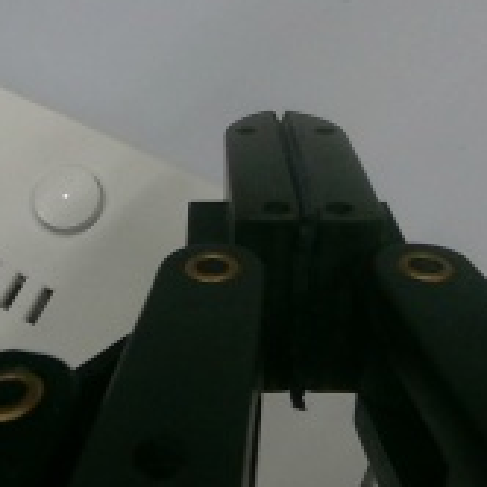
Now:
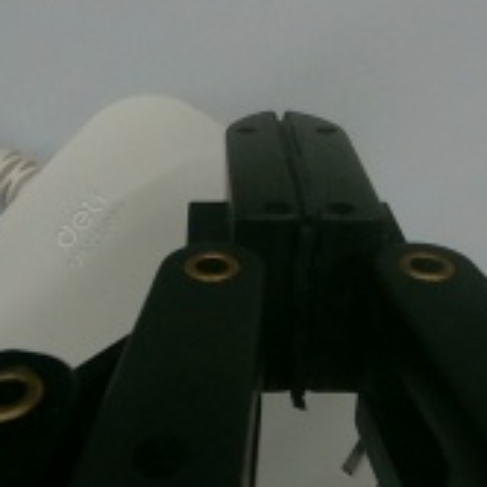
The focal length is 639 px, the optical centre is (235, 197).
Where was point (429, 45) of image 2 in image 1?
out of view
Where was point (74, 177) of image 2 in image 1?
out of view
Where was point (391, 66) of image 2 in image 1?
out of view
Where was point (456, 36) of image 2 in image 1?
out of view
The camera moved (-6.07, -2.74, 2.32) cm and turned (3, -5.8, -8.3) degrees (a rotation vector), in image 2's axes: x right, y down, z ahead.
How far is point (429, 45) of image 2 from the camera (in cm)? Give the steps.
Same point in image 1: out of view, so can't triangulate
Depth by eye ≈ 18.1 cm
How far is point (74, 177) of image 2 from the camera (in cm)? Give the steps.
Same point in image 1: out of view, so can't triangulate
Depth by eye ≈ 13.4 cm
